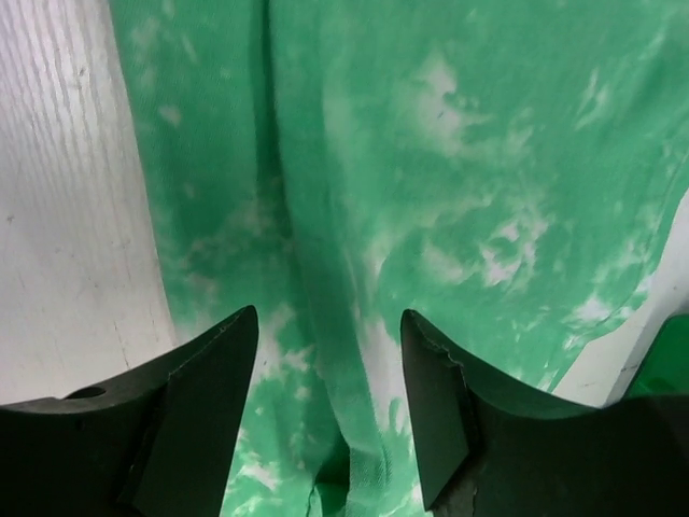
The horizontal offset in the image from the tool tip to the green cloth seen at (467, 162) is 5cm right.
Relative to the camera, the green cloth seen at (467, 162) sits at a depth of 16cm.
